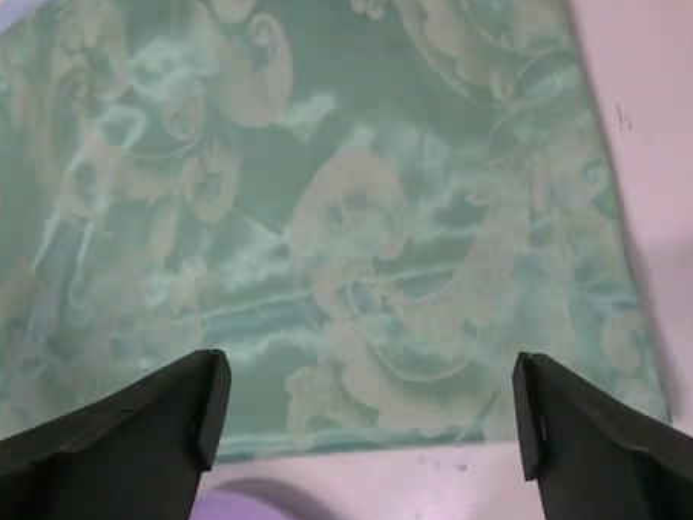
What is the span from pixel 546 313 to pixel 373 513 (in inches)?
6.78

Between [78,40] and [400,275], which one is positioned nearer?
[400,275]

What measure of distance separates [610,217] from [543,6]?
0.374 feet

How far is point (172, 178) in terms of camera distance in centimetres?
43.8

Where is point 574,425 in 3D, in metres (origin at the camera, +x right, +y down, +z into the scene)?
(0.041, 0.030, 0.104)

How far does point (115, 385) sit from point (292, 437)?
0.558ft

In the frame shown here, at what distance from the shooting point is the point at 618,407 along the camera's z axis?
3.99 inches

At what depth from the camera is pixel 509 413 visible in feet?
1.064

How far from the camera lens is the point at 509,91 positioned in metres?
0.319

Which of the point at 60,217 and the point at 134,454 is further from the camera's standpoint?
the point at 60,217

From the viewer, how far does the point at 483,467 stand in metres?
0.339

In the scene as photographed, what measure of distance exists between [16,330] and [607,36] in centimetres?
51.1

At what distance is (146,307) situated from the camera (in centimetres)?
45.9

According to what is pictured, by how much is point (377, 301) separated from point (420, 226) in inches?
2.09

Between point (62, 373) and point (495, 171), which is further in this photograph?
point (62, 373)

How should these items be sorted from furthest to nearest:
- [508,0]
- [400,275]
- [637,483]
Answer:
[400,275], [508,0], [637,483]

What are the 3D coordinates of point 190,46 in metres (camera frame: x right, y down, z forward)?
(-0.105, -0.144, 0.422)

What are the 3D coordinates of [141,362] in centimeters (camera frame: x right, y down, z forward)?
(-15.5, 7.9, 46.6)

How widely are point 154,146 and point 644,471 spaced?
42.3 cm

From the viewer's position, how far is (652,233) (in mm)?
289

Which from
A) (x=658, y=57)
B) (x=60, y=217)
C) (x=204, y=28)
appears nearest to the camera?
(x=658, y=57)

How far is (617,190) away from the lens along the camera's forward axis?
296mm

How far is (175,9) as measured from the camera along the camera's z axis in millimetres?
426
